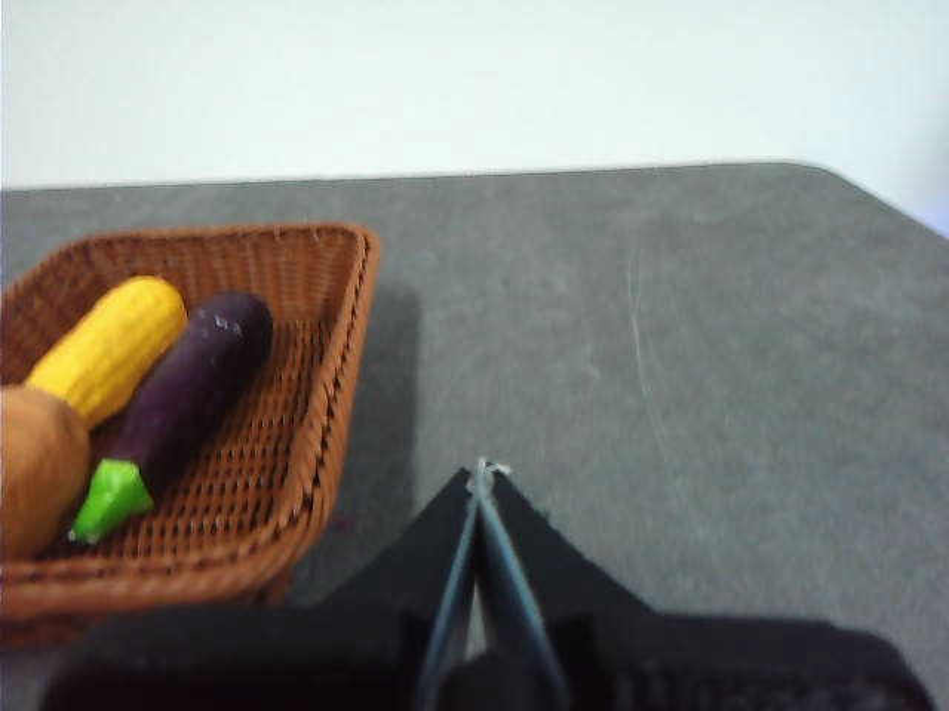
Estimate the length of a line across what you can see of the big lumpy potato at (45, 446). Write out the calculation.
True size: about 5.7 cm
Edges: (45, 394), (45, 545)
Size in the image = 545 - 394 = 151 px
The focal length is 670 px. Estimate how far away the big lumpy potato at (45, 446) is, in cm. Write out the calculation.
Depth = focal length * true size / size in the image = 670 * 5.7 / 151 = 25.3 cm
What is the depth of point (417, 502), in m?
0.306
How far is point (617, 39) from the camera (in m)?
0.667
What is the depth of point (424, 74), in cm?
67.3
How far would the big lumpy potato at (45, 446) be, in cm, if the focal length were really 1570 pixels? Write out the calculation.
Depth = focal length * true size / size in the image = 1570 * 5.7 / 151 = 59.3 cm
